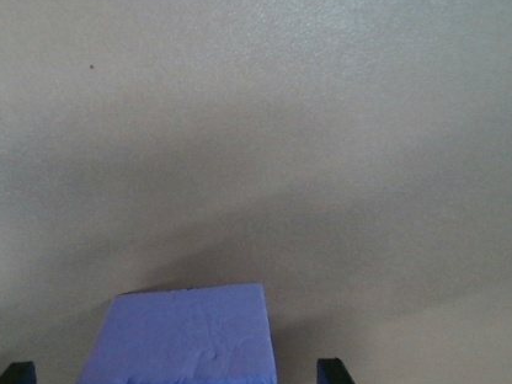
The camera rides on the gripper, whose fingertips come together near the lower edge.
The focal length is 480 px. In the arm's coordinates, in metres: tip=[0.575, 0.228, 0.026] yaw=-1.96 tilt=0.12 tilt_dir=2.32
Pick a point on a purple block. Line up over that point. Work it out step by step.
Purple block: pixel (180, 382)
Going straight down, the gripper lands at: (178, 366)
Error right in the picture ≈ 0.004 m
Error up in the picture ≈ 0.016 m, after correcting for the viewing angle (in raw pixels, the point is below the landing spot)
Picture right, in the arm's axes = (cos(yaw), sin(yaw)) = (cos(-1.96), sin(-1.96)) = (-0.379, -0.925)
Picture up, in the arm's axes = (-sin(yaw), cos(yaw)) = (0.925, -0.379)
Move = error right · picture right + error up · picture up = 0.004 · (-0.379, -0.925) + 0.016 · (0.925, -0.379) = (0.013, -0.010) m
Target = tip + move = (0.575, 0.228) + (0.013, -0.010) = (0.588, 0.218) m
Length of the move = √(0.013² + (-0.010)²) = 0.016 m
Already lined up (within 0.02 m)? 0.016 < 0.02, so yes
